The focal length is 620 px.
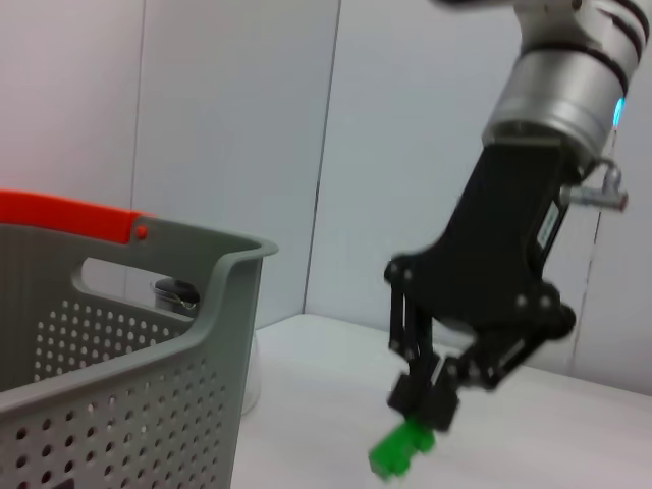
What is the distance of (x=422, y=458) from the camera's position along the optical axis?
0.53 metres

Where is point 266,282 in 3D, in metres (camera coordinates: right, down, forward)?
(-0.072, 0.047, 0.848)

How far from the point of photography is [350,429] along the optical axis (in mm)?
573

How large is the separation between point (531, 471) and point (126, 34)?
0.52 m

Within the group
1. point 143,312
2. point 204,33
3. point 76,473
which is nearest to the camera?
point 76,473

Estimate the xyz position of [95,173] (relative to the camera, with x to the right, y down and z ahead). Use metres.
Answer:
(-0.196, -0.066, 0.546)

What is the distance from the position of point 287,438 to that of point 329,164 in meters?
0.48

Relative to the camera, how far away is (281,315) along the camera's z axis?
905 millimetres

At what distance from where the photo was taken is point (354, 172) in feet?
2.99

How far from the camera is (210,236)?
39.2cm

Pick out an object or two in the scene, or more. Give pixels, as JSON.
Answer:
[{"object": "bin", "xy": [153, 336]}, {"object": "green block", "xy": [401, 450]}]

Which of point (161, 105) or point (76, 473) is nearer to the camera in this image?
point (76, 473)

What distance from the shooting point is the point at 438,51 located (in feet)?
2.79

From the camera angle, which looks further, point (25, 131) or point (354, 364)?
point (354, 364)

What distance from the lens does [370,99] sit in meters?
0.89

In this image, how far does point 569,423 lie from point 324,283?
0.41 meters

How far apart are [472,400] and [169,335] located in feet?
1.28

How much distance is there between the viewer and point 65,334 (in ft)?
1.47
